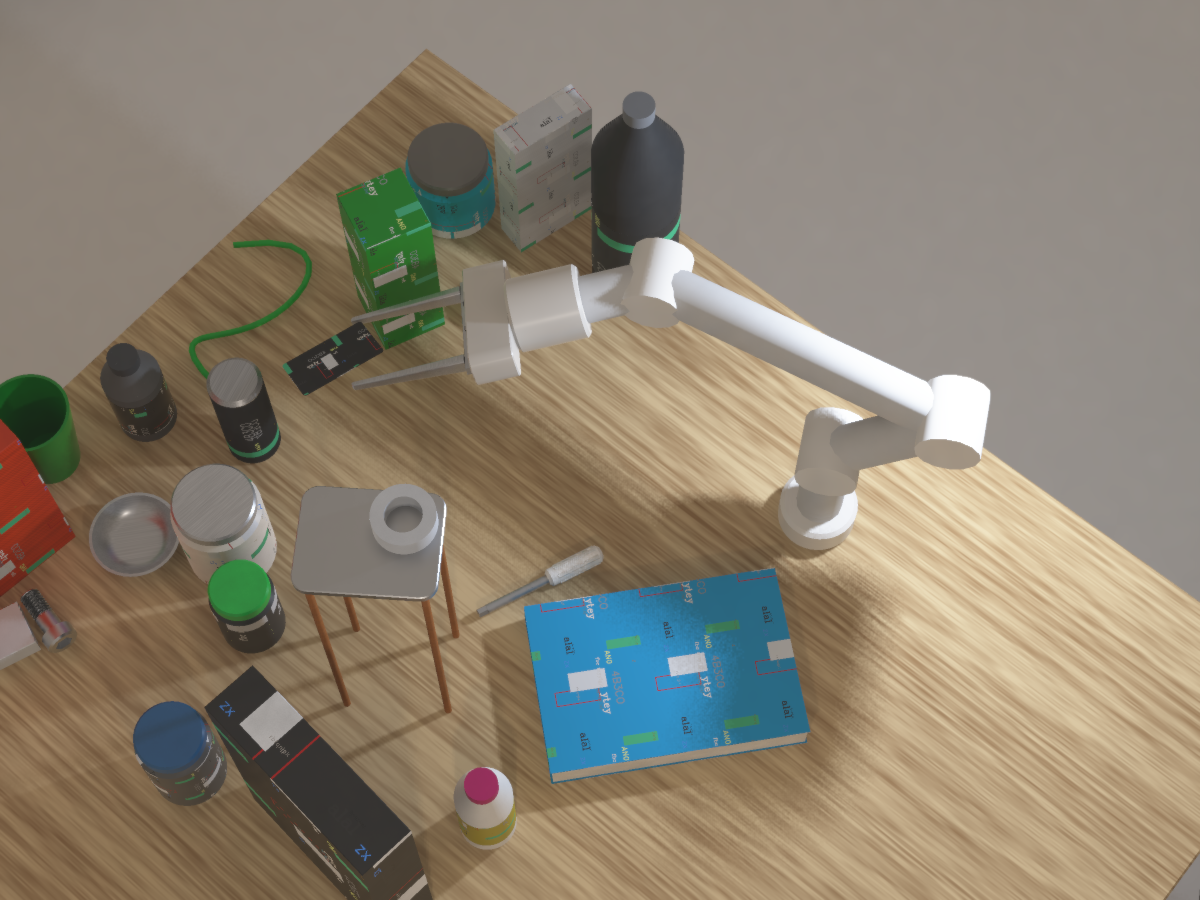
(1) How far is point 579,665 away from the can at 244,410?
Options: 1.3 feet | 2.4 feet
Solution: 1.3 feet
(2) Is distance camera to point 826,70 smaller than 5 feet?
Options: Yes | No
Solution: No
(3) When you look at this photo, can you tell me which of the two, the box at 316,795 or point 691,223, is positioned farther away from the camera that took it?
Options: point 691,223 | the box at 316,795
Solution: point 691,223
